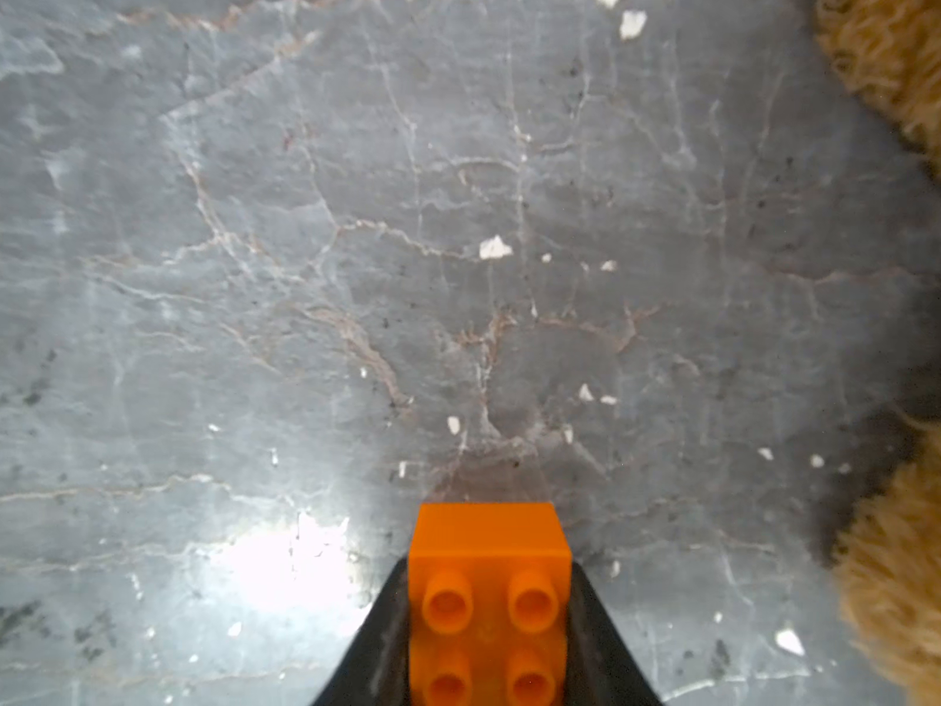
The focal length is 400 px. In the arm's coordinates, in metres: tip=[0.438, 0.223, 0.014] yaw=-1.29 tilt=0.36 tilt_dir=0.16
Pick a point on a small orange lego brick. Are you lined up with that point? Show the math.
Small orange lego brick: at (489, 586)
Spot straight below the gripper: (495, 580)
Offset right in the picture ≈ -0.003 m
Offset up in the picture ≈ 0.012 m
Picture right, in the arm's axes = (cos(yaw), sin(yaw)) = (cos(-1.29), sin(-1.29)) = (0.277, -0.961)
Picture up, in the arm's axes = (-sin(yaw), cos(yaw)) = (0.961, 0.277)
Move = offset right × picture right + offset up × picture up = -0.003 × (0.277, -0.961) + 0.012 × (0.961, 0.277) = (0.011, 0.006) m
New position = tip + move = (0.438, 0.223) + (0.011, 0.006) = (0.449, 0.229) m
Distance to move = √(0.011² + 0.006²) = 0.013 m
Lined up (within 0.02 m)? 0.013 < 0.02, so yes
